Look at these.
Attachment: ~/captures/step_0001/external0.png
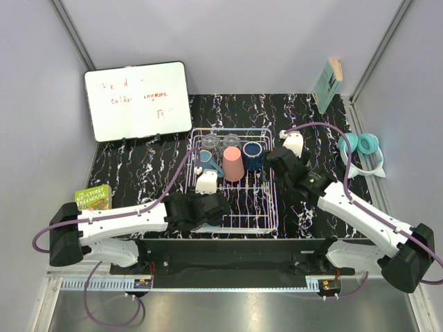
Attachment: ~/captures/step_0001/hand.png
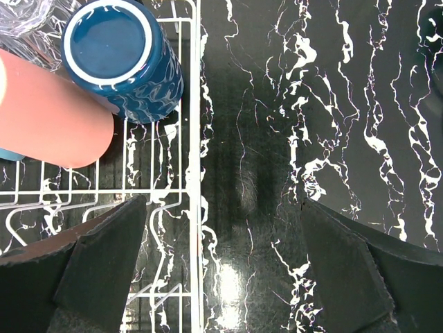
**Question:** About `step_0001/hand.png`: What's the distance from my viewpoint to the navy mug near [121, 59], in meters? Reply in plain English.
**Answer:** Somewhere near 0.209 m.

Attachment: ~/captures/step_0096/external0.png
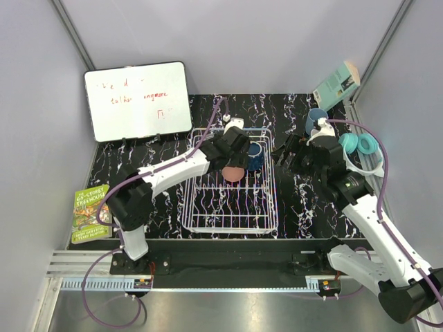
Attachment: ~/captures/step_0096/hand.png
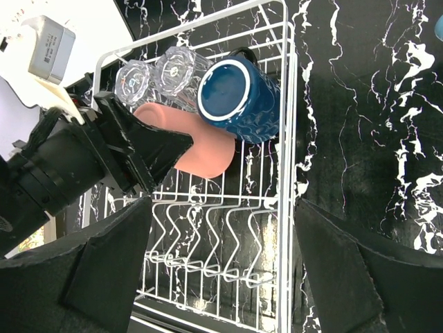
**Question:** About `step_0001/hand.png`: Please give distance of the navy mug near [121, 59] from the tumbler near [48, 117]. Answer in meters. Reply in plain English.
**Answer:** Somewhere around 0.070 m.

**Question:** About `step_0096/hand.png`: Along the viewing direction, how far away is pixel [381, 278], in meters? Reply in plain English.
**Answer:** Maybe 0.065 m.

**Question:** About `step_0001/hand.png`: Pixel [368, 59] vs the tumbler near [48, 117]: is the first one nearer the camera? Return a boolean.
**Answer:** False

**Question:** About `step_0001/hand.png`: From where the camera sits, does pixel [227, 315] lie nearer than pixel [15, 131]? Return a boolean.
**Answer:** False

